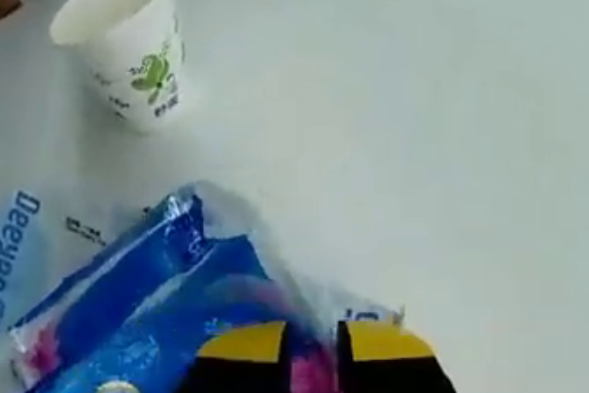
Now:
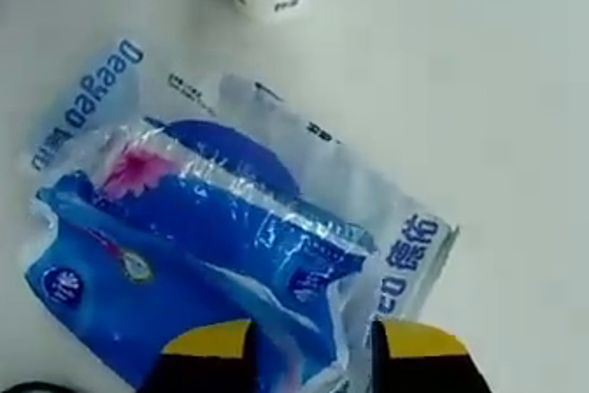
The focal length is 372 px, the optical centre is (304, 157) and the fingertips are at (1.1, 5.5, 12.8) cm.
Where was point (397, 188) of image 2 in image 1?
[324, 288]
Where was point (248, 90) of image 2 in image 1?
[138, 217]
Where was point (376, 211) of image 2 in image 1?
[304, 311]
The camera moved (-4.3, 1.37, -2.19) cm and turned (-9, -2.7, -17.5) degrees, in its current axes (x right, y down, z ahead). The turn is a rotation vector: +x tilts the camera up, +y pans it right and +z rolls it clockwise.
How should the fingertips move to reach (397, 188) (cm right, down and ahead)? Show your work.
Match in image 1: (324, 288)
Lens distortion: small
Without the rotation = (324, 288) rotated by (9, 2.7, 17.5) degrees = (310, 229)
Disparity in x = 310 − 397 = -87 px
Pixels from centre = 310 − 304 = 6 px
Depth = (focal length × move right − pixels from centre × move ahead) ÷ disparity = (372 × (-4.3) − 6 × (-2.19)) ÷ (-87) = (-1599.6 − (-13.14)) ÷ (-87) = -1586.46 ÷ (-87) = 18.2 cm
Right of the camera = (x − centre x) × depth ÷ focal length = (397 − 304) × 18.2 ÷ 372 = 4.5 cm
Down from the camera = (y − centre y) × depth ÷ focal length = (188 − 157) × 18.2 ÷ 372 = 1.5 cm
From the fingertips = (right, down, depth) − fingertips = (4.5, 1.5, 18.2) − (1.1, 5.5, 12.8) = (3.4, -4.0, 5.4) cm
Between the fingers? no
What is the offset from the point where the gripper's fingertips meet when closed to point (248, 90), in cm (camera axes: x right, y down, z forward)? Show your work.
Match in image 1: (138, 217)
Lens distortion: too large to triangulate
Depth by eye ≈ 19.1 cm
Right of the camera = (x − centre x) × depth ÷ focal length = (248 − 304) × 19.1 ÷ 372 = -2.9 cm
Down from the camera = (y − centre y) × depth ÷ focal length = (90 − 157) × 19.1 ÷ 372 = -3.4 cm
From the fingertips = (right, down, depth) − fingertips = (-2.9, -3.4, 19.1) − (1.1, 5.5, 12.8) = (-4.0, -8.9, 6.3) cm
Between the fingers? no
